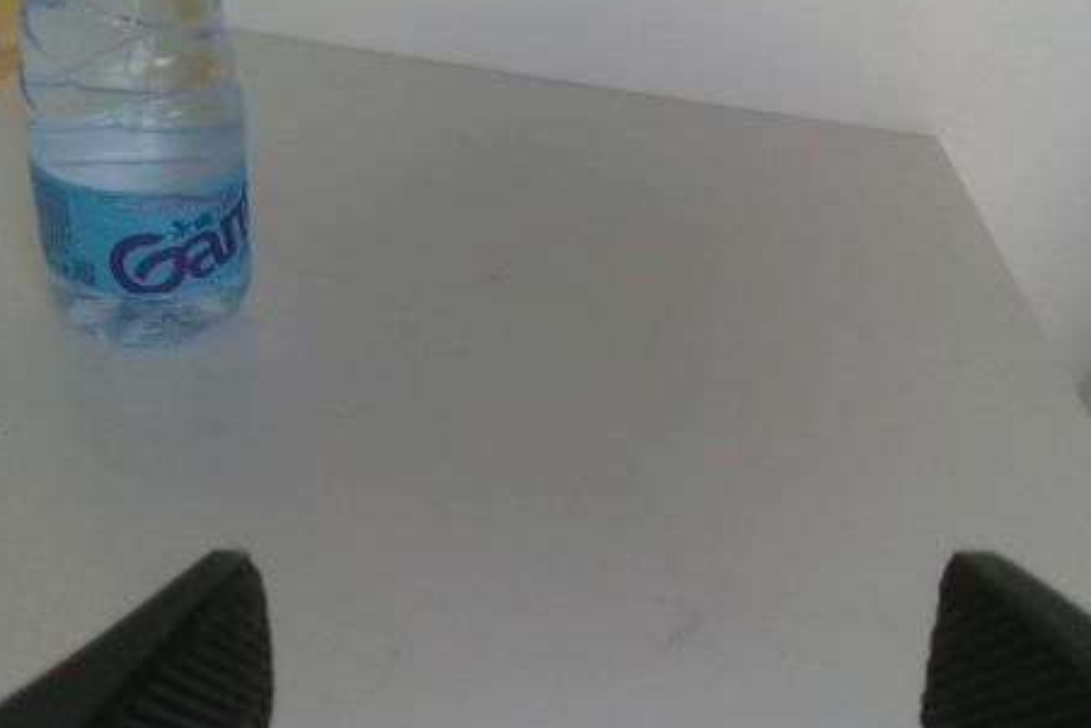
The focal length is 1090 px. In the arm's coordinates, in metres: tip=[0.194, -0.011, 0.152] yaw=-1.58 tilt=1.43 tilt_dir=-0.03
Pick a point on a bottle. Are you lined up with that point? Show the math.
Bottle: at (131, 93)
Going straight down, the gripper lands: below the image
Offset right in the image ~ -0.125 m
Offset up in the image ~ 0.222 m
Image right, in the arm's axes = (cos(yaw), sin(yaw)) = (cos(-1.58), sin(-1.58)) = (-0.009, -1.000)
Image up, in the arm's axes = (-sin(yaw), cos(yaw)) = (1.000, -0.009)
Move = offset right * image right + offset up * image up = -0.125 * (-0.009, -1.000) + 0.222 * (1.000, -0.009) = (0.223, 0.123) m
Goal = tip + move = (0.194, -0.011) + (0.223, 0.123) = (0.417, 0.112) m
Length of the move = sqrt(0.223**2 + 0.123**2) = 0.255 m
Lined up (within 0.02 m)? 0.255 >= 0.02, so no
